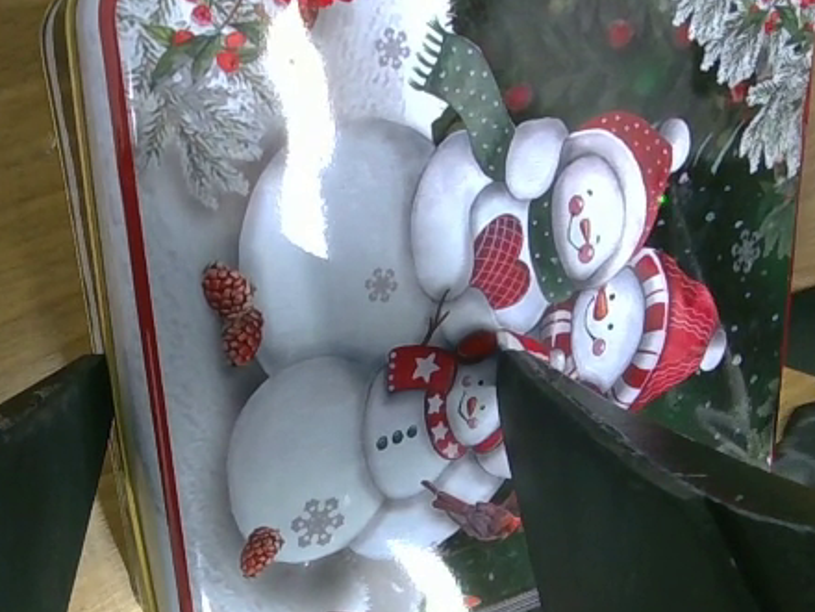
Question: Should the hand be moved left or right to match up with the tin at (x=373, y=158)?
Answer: right

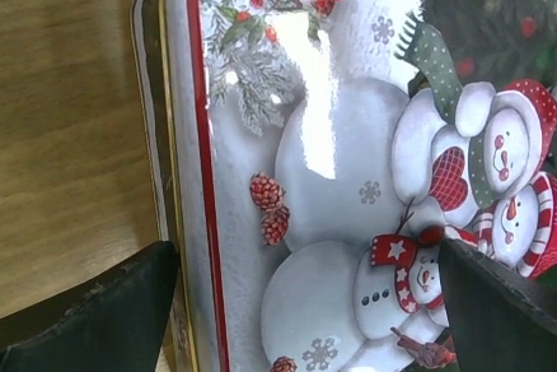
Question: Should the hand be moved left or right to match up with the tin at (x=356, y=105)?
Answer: right

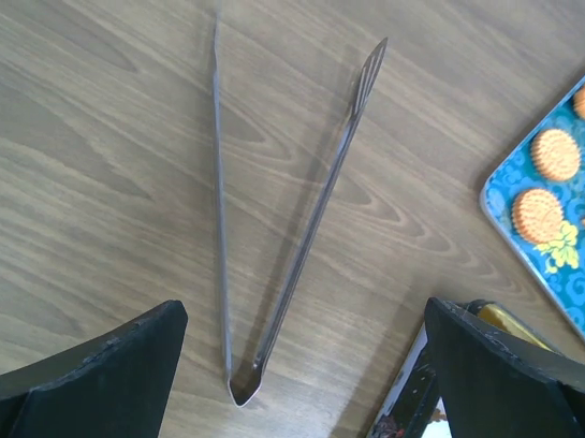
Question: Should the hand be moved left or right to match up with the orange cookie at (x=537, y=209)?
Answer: right

